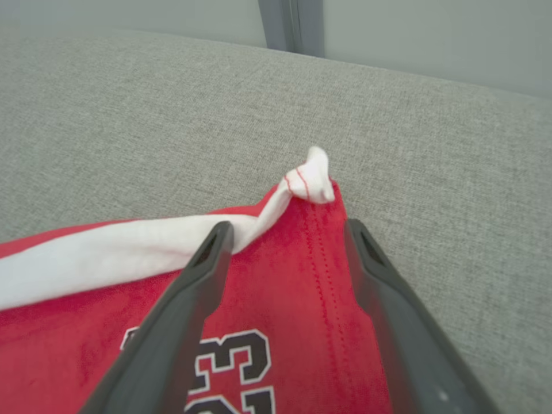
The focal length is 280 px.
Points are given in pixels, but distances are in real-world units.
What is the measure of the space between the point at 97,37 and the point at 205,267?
0.810 ft

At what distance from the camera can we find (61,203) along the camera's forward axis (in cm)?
15.2

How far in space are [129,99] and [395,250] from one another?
0.181m

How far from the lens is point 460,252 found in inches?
4.62

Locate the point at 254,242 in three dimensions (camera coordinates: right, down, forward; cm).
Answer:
(-0.9, 1.6, 12.7)

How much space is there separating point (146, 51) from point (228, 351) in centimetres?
21.2

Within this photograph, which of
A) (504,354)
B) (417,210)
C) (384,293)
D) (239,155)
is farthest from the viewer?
(239,155)

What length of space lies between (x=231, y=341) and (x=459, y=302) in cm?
8.9

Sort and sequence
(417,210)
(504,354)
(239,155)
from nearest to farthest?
1. (504,354)
2. (417,210)
3. (239,155)

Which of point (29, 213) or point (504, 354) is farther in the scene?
point (29, 213)

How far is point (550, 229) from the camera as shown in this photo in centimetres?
11.7

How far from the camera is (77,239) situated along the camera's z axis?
4.74 inches

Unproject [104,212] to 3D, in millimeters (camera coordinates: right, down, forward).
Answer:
(-88, 3, 146)

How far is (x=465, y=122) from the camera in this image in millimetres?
150

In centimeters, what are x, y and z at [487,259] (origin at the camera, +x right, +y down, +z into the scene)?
(8.7, 2.1, 11.5)

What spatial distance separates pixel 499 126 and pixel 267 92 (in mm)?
129

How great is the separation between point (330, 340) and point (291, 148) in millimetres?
93

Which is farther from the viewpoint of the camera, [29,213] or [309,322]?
[29,213]

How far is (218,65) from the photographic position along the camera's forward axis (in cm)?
19.1

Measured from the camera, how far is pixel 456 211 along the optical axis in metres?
0.125

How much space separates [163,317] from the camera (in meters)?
0.067

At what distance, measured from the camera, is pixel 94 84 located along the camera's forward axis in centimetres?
19.4

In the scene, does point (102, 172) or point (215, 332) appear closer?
point (215, 332)
